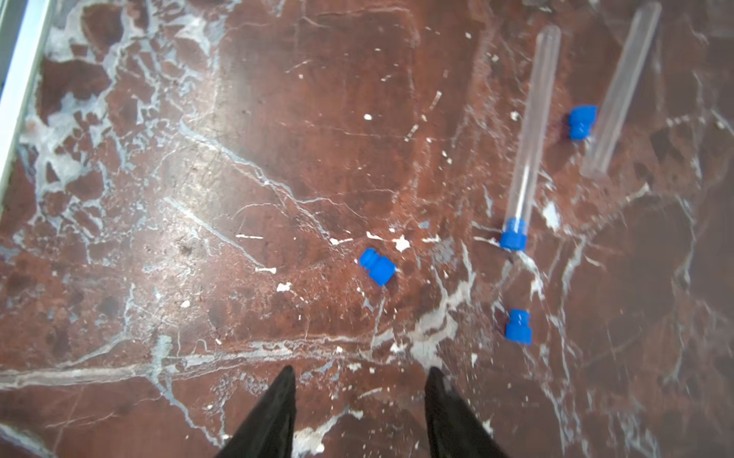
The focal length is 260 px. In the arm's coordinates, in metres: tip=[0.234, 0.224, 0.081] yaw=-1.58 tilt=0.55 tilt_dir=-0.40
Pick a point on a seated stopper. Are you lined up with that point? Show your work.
Seated stopper: pixel (513, 237)
Going straight down, the gripper lands at: (334, 319)
Error right in the picture ≈ 0.123 m
Error up in the picture ≈ 0.050 m
Picture right, in the arm's axes = (cos(yaw), sin(yaw)) = (cos(-1.58), sin(-1.58)) = (-0.009, -1.000)
Picture up, in the arm's axes = (-sin(yaw), cos(yaw)) = (1.000, -0.009)
Move = error right × picture right + error up × picture up = 0.123 × (-0.009, -1.000) + 0.050 × (1.000, -0.009) = (0.049, -0.123) m
Goal = tip + move = (0.234, 0.224) + (0.049, -0.123) = (0.283, 0.101) m
Length of the move = √(0.049² + (-0.123)²) = 0.132 m
Lined up (within 0.02 m)? 0.132 ≥ 0.02, so no
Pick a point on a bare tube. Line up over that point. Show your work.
Bare tube: pixel (620, 90)
Going straight down, the gripper lands at: (334, 319)
Error right in the picture ≈ 0.236 m
Error up in the picture ≈ 0.165 m
Picture right, in the arm's axes = (cos(yaw), sin(yaw)) = (cos(-1.58), sin(-1.58)) = (-0.009, -1.000)
Picture up, in the arm's axes = (-sin(yaw), cos(yaw)) = (1.000, -0.009)
Move = error right × picture right + error up × picture up = 0.236 × (-0.009, -1.000) + 0.165 × (1.000, -0.009) = (0.163, -0.237) m
Goal = tip + move = (0.234, 0.224) + (0.163, -0.237) = (0.397, -0.013) m
Length of the move = √(0.163² + (-0.237)²) = 0.288 m
Lined up before moving (within 0.02 m)? 0.288 ≥ 0.02, so no
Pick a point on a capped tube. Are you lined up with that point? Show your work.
Capped tube: pixel (532, 130)
Going straight down, the gripper lands at: (334, 319)
Error right in the picture ≈ 0.149 m
Error up in the picture ≈ 0.126 m
Picture right, in the arm's axes = (cos(yaw), sin(yaw)) = (cos(-1.58), sin(-1.58)) = (-0.009, -1.000)
Picture up, in the arm's axes = (-sin(yaw), cos(yaw)) = (1.000, -0.009)
Move = error right × picture right + error up × picture up = 0.149 × (-0.009, -1.000) + 0.126 × (1.000, -0.009) = (0.125, -0.150) m
Goal = tip + move = (0.234, 0.224) + (0.125, -0.150) = (0.359, 0.074) m
Length of the move = √(0.125² + (-0.150)²) = 0.195 m
Lined up (within 0.02 m)? 0.195 ≥ 0.02, so no
